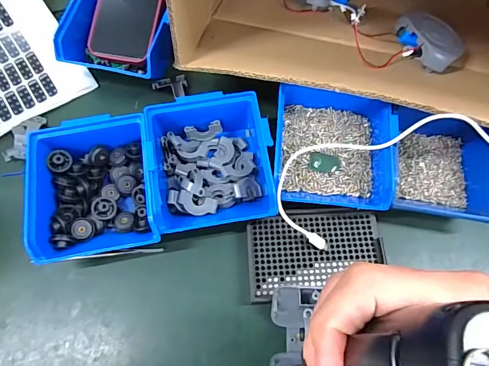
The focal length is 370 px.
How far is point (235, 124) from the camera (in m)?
0.359
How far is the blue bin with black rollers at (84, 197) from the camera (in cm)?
38.4
